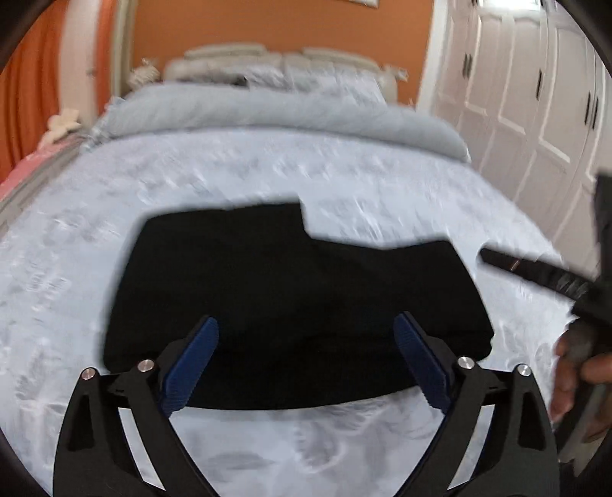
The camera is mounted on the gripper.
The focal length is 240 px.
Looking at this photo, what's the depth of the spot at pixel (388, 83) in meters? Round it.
1.43
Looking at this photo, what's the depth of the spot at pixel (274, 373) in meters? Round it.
0.17
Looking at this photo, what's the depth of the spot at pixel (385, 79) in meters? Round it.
1.43
